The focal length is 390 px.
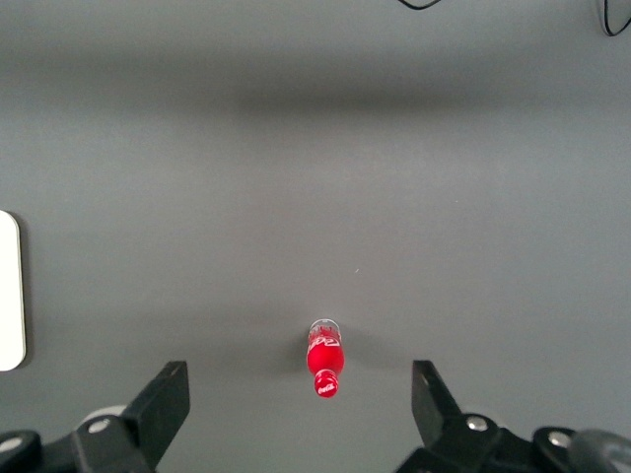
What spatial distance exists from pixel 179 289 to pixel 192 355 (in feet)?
0.383

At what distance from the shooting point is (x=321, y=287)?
631 millimetres

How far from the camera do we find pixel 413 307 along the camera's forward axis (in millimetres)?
634

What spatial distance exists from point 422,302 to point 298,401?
26.4 cm

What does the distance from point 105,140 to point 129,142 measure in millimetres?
38

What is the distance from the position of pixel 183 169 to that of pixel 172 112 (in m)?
0.088

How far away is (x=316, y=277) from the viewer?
630 mm

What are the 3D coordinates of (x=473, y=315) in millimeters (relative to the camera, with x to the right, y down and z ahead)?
(246, 133, 635)

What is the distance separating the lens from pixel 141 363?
0.649 m

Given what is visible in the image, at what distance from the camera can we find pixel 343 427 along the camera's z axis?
25.94 inches

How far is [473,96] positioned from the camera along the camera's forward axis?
0.598 meters

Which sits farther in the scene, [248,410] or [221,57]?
[248,410]

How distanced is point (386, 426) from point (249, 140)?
52.1cm

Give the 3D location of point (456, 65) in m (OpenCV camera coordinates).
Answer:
(0.205, -0.255, 0.594)

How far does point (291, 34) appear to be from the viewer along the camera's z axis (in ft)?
1.933

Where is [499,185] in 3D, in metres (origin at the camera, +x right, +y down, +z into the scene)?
(0.277, -0.075, 0.611)

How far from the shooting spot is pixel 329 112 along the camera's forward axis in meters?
0.604

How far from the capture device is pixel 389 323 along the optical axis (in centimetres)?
63.7

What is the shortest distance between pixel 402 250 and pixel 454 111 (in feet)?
0.747
